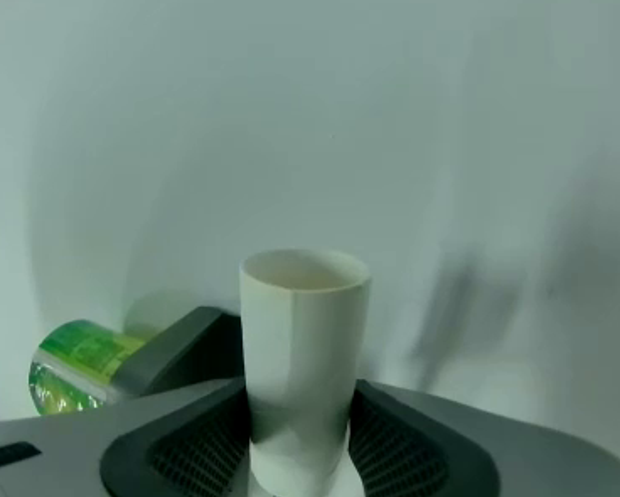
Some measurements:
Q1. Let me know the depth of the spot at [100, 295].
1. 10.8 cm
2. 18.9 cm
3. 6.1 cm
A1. 2

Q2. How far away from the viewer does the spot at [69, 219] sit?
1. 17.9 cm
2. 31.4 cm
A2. 1

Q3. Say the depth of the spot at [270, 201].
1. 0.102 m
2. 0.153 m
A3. 2

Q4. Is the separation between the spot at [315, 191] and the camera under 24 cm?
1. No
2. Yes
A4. 2

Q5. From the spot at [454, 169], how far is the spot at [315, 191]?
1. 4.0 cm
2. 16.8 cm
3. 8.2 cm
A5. 3

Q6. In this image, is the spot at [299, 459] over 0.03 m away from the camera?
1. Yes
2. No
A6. 1

